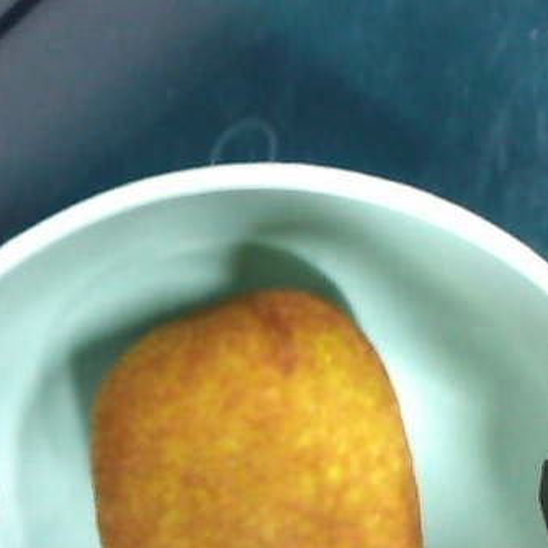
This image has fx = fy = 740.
Compute the distance between the fingertips and the bowl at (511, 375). [metres] Number only. -> 0.044
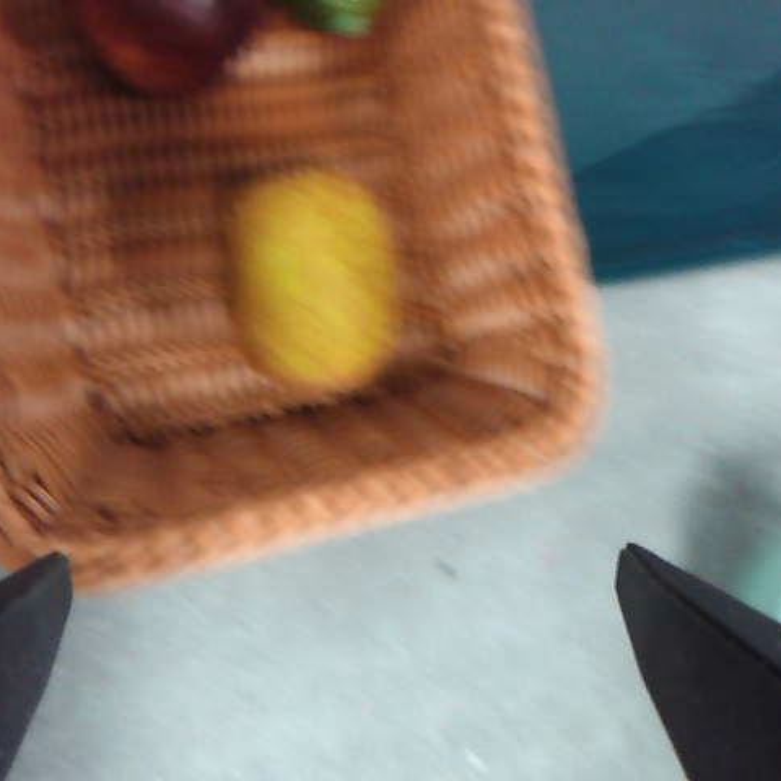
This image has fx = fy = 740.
Compute the distance between the fingertips and the red apple. [metres] Number only. -> 0.177
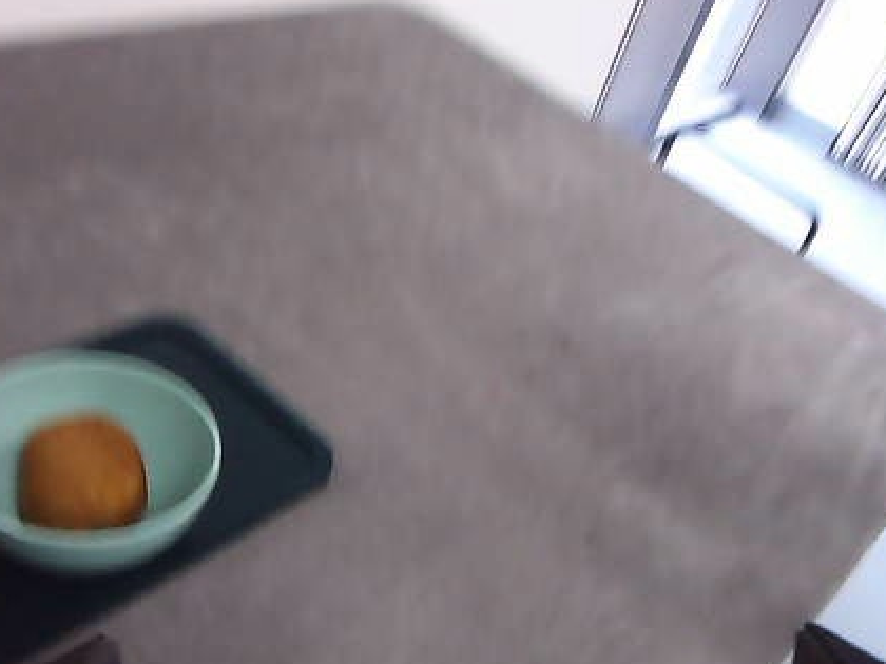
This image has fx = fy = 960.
Compute the distance between the fingertips and the teal bowl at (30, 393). [metres] Number only. -> 0.420
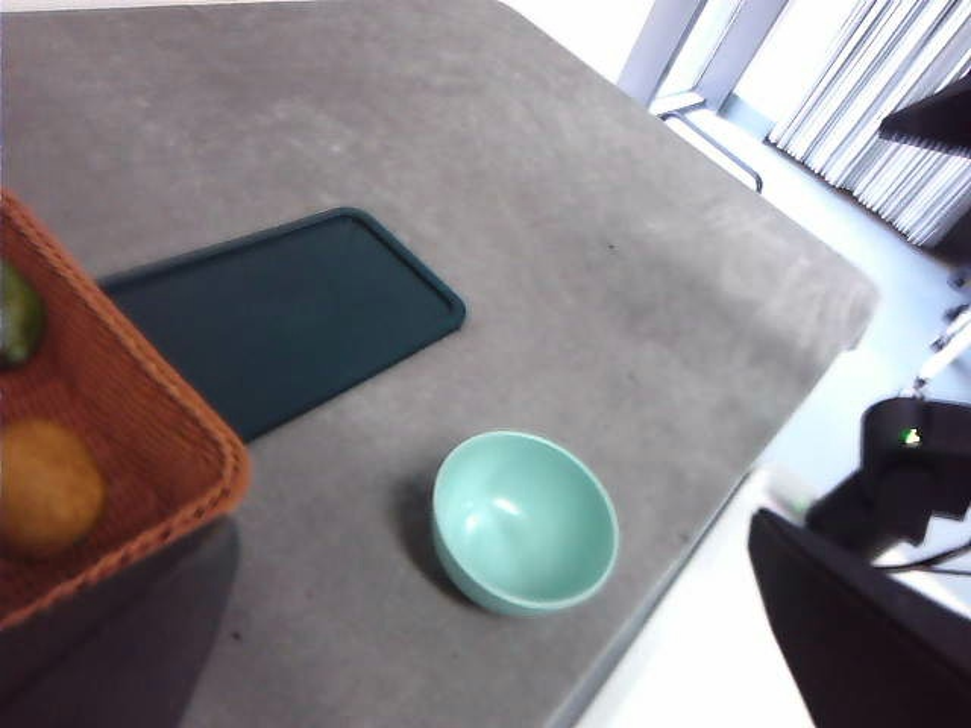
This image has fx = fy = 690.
Compute the distance between the fingertips and the green lime-like fruit. [metres] Number only. -> 0.386
